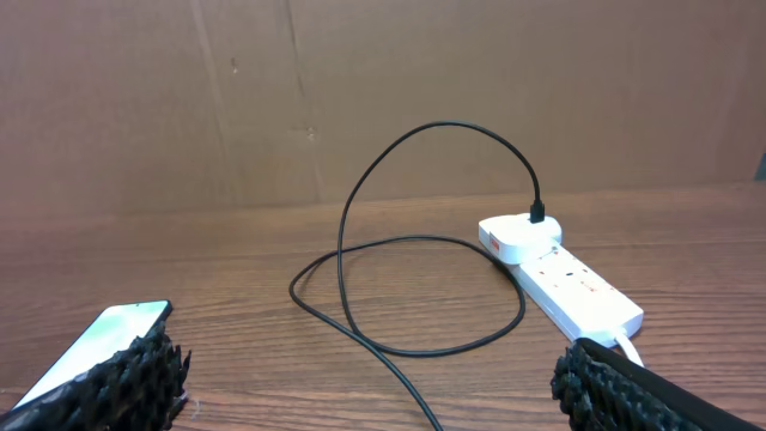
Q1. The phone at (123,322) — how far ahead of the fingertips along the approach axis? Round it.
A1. 10in

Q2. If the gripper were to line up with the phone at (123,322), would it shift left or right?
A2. left

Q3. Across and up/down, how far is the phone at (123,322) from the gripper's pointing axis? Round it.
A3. 11in to the left / 8in down

